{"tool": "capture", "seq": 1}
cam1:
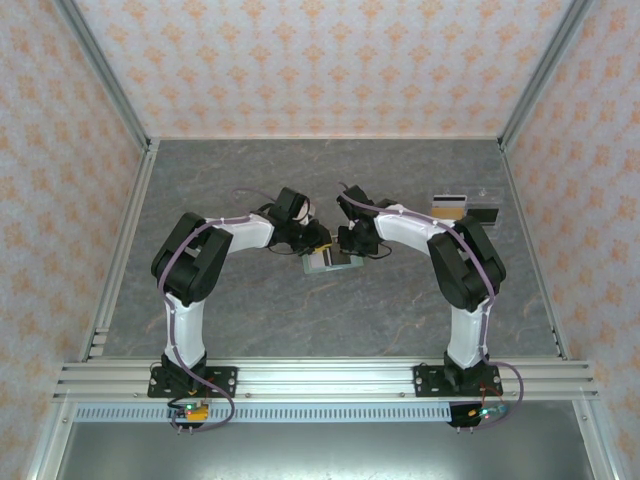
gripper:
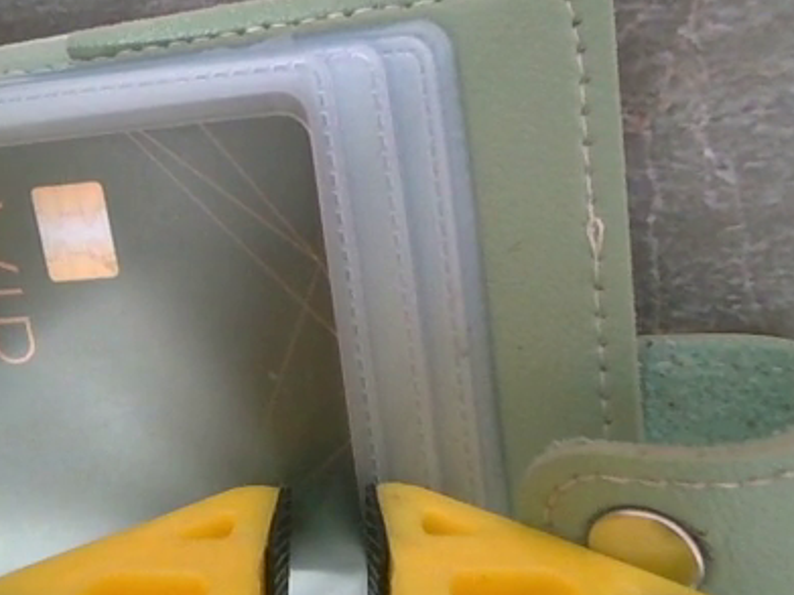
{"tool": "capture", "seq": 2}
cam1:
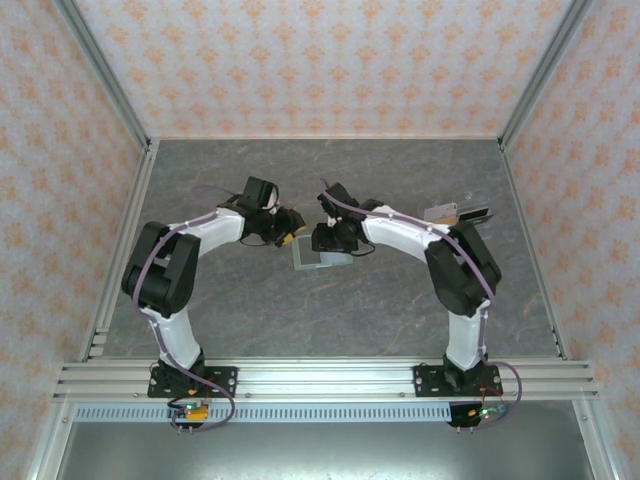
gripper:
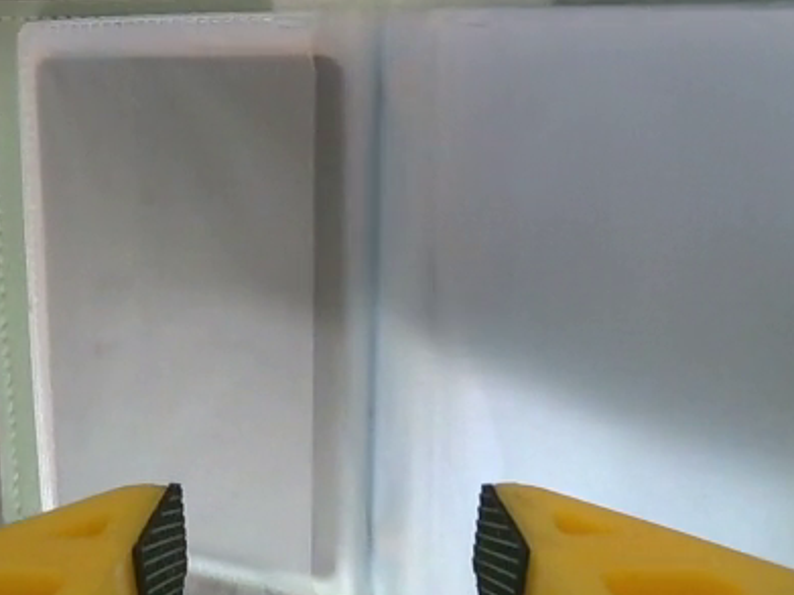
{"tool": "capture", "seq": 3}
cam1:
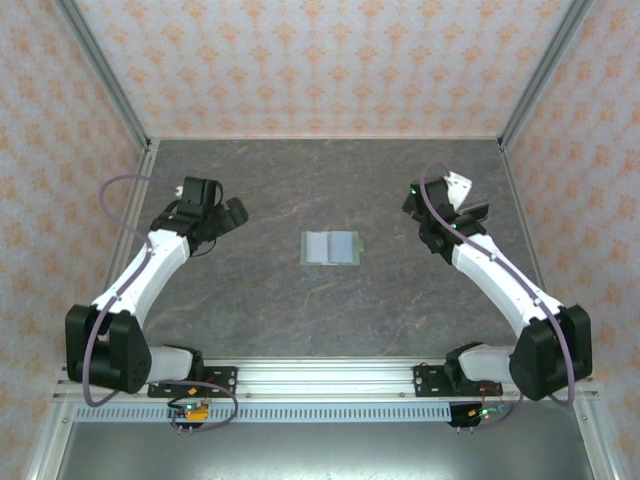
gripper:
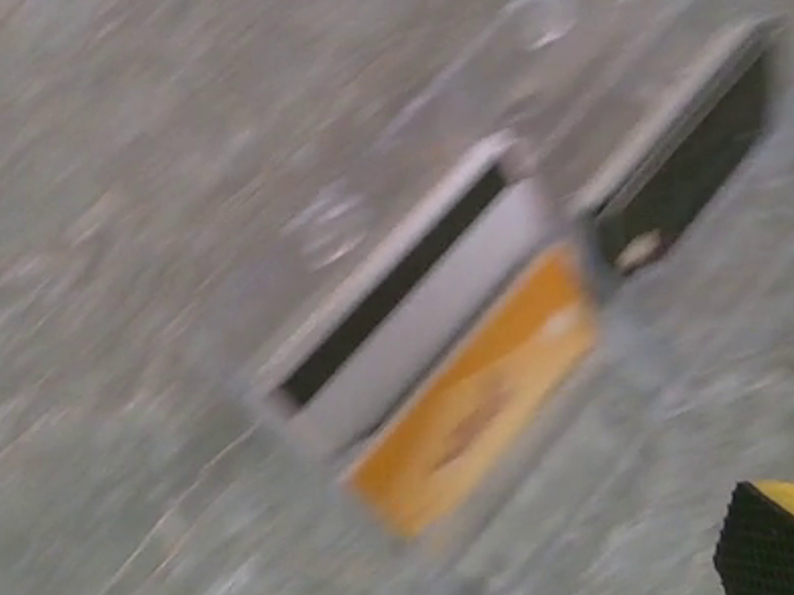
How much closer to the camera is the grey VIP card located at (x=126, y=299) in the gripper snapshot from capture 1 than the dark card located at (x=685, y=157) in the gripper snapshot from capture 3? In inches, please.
5.8
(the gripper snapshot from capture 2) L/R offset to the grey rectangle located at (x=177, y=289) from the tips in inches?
1.1 to the left
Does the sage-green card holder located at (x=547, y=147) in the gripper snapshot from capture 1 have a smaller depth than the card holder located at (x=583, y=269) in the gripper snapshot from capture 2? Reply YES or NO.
YES.
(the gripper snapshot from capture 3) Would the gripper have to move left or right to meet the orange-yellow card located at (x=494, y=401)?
right
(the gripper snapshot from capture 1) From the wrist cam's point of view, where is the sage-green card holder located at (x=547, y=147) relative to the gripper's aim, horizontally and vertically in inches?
0.9 to the right; 1.7 up
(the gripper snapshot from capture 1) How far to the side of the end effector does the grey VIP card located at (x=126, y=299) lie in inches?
0.9 to the left
